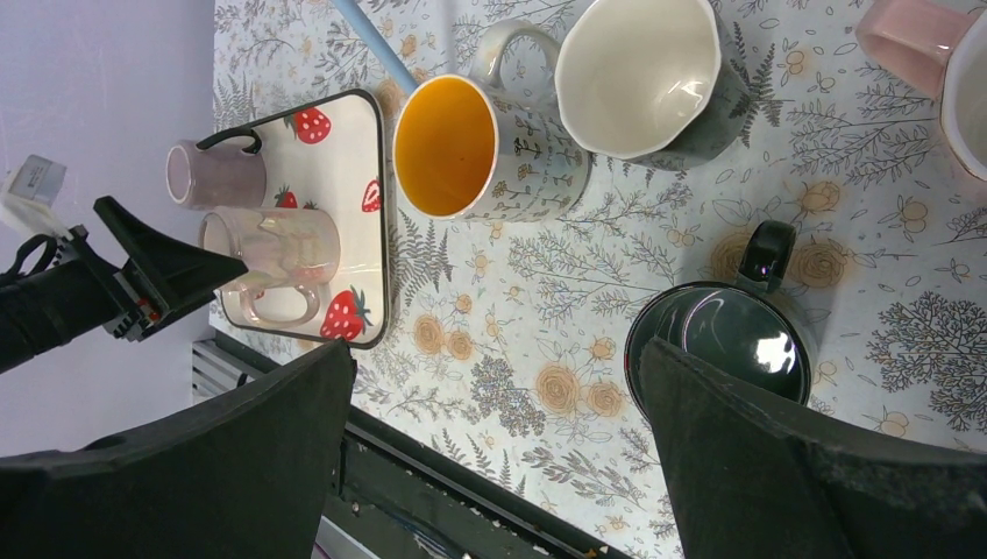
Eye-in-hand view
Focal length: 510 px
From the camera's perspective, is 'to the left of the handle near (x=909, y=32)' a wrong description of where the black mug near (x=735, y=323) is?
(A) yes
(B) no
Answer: B
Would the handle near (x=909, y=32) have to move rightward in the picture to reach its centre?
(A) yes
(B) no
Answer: B
